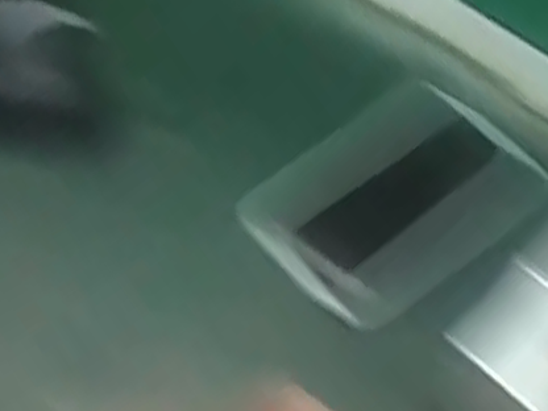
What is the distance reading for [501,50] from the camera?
2.937ft

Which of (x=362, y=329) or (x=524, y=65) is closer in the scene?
(x=362, y=329)

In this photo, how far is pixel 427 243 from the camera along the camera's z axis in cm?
46.8

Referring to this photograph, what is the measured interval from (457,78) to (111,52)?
0.698 ft

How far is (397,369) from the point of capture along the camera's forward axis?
451 millimetres

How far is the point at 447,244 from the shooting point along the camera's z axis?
46.7cm

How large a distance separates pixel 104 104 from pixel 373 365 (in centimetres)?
21.1

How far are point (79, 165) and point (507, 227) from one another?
0.249 m

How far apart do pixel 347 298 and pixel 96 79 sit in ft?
0.613

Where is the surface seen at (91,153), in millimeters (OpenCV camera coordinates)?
(-107, -31, 517)

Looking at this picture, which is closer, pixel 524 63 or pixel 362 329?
pixel 362 329

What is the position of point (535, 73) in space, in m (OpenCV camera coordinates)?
(0.269, -0.136, 0.904)

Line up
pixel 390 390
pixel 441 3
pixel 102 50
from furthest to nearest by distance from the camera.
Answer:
1. pixel 441 3
2. pixel 102 50
3. pixel 390 390

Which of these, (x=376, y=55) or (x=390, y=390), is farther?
(x=376, y=55)

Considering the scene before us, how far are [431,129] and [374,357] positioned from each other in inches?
5.46

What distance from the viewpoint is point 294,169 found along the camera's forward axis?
19.20 inches

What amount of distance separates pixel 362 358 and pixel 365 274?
0.044 m

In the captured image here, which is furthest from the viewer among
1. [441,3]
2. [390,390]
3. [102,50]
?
[441,3]

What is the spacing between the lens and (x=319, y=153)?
493mm

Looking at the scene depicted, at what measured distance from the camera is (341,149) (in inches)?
19.51

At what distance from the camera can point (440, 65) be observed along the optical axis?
54.7 centimetres

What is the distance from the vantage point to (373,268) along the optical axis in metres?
0.462

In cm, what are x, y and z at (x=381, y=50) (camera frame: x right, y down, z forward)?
(6.5, -9.4, 53.5)
